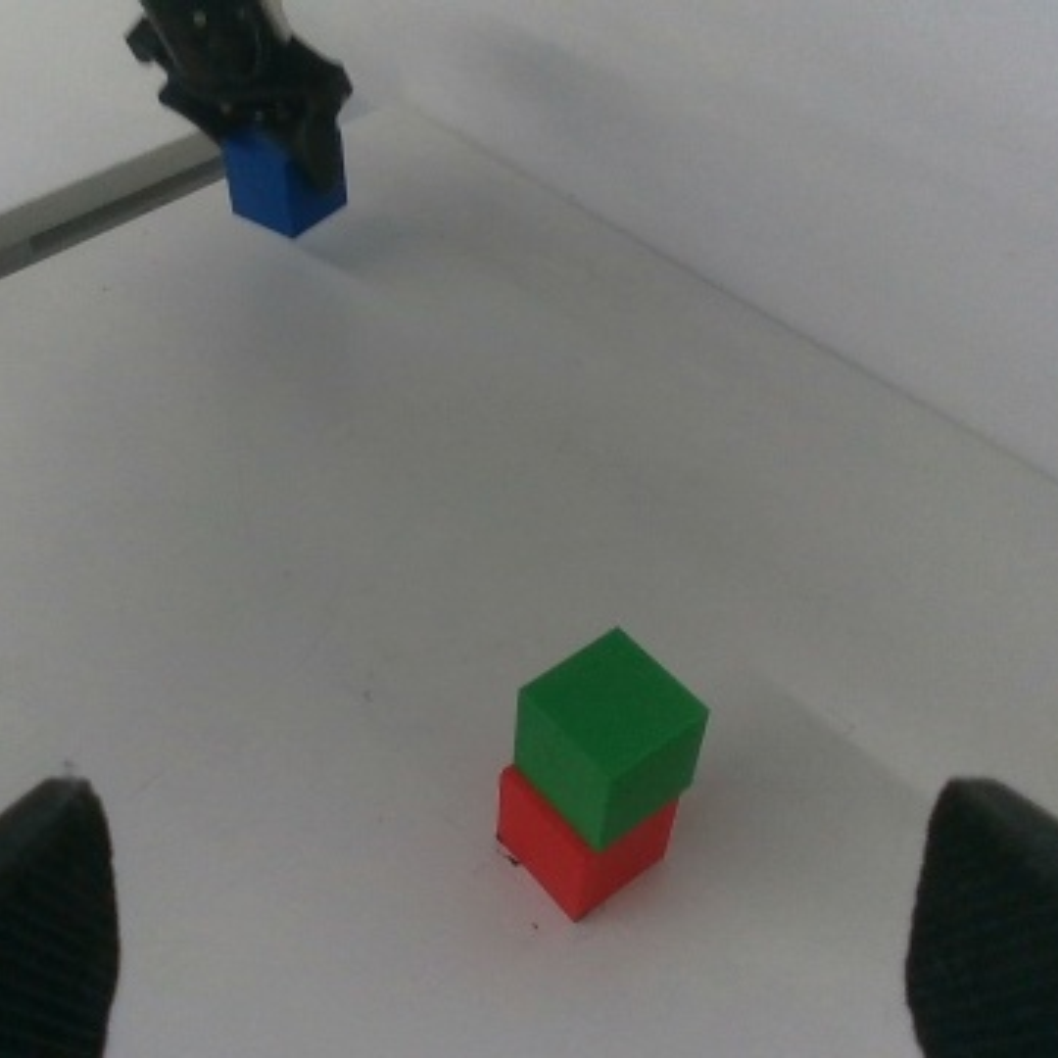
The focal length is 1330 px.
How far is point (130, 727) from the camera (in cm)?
59.1
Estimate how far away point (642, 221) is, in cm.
83.7
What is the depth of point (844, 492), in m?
0.689
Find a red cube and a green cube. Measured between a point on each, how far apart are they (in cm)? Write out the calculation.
Red cube: pixel (577, 871), depth ≈ 50.9 cm
Green cube: pixel (609, 718), depth ≈ 46.8 cm
Difference in the image plane ≈ 6.5 cm
Depth difference = 50.9 − 46.8 = 4.1 cm
Straight-line distance = √(difference in the image plane² + depth difference²) = √(6.5² + 4.1²) = 7.7 cm
